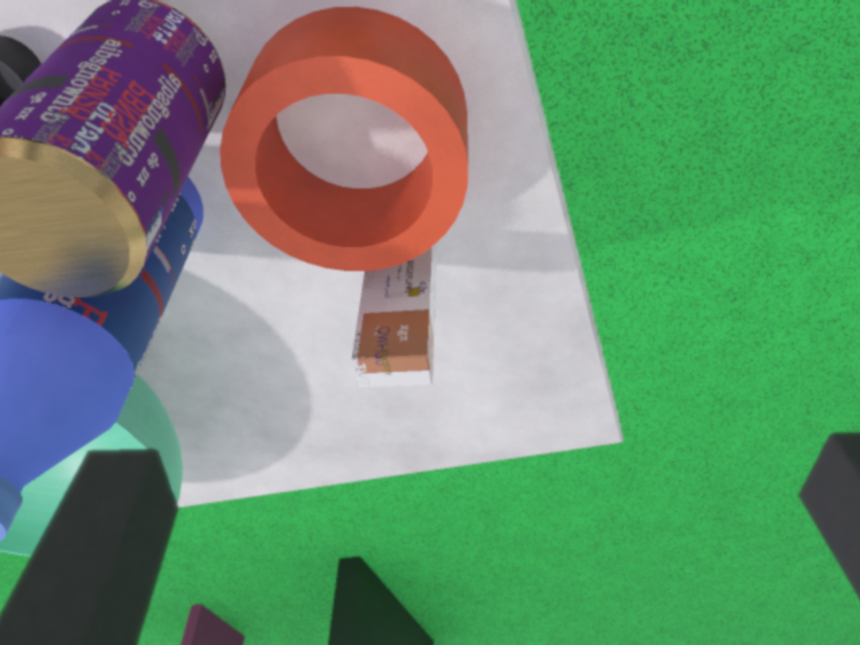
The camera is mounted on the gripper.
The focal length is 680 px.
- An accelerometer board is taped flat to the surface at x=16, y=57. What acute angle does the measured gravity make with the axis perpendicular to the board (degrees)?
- 86°
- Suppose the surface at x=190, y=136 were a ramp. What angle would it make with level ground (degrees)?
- 90°
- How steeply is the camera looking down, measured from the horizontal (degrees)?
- 45°
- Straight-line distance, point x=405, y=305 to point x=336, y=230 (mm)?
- 49 millimeters
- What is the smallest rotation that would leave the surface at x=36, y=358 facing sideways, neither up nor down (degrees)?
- 29°
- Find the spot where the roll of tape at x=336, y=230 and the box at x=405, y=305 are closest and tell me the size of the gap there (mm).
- 13 millimeters
